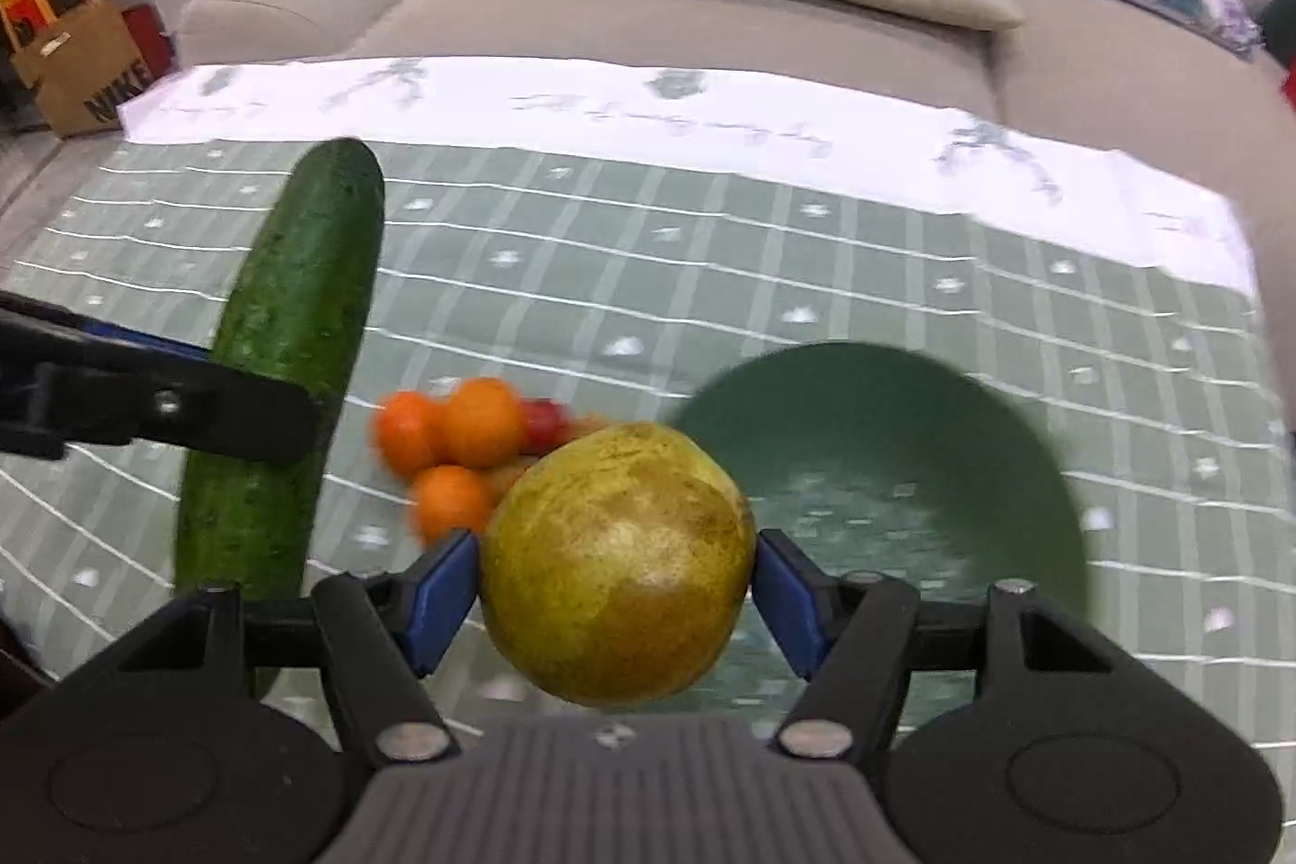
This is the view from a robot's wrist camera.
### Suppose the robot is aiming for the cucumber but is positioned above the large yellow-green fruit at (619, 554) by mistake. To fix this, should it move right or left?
left

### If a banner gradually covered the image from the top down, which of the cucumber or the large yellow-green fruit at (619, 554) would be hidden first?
the cucumber

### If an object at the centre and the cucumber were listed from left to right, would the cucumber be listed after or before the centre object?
before

